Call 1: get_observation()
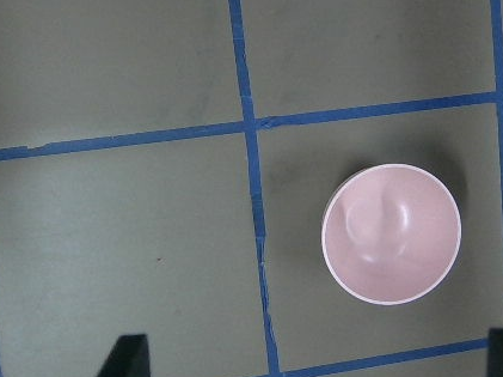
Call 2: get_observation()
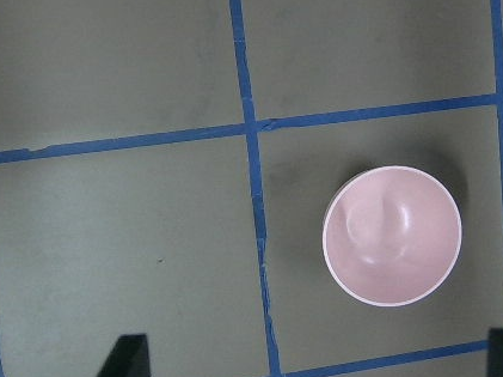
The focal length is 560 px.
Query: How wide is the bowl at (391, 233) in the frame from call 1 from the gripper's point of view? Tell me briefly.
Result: The bowl at (391, 233) in the frame from call 1 has a width of 11.7 cm.
